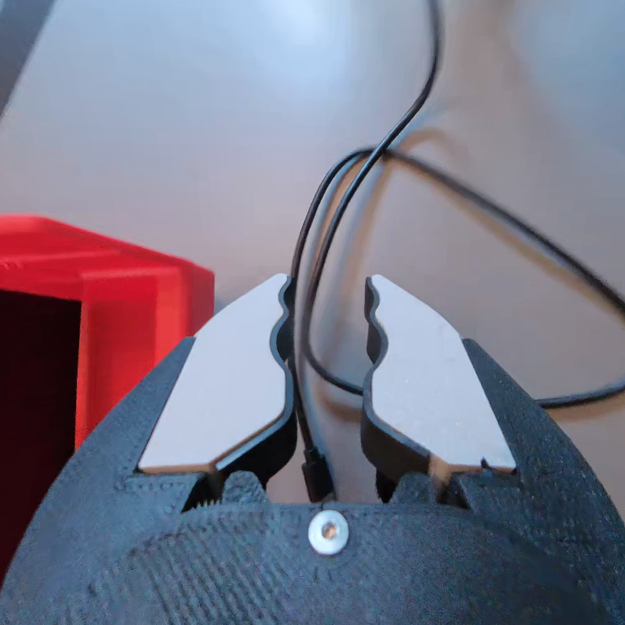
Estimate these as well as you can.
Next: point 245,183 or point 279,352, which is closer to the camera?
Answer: point 279,352
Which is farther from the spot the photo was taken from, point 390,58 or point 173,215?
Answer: point 173,215
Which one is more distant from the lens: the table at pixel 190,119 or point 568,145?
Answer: table at pixel 190,119
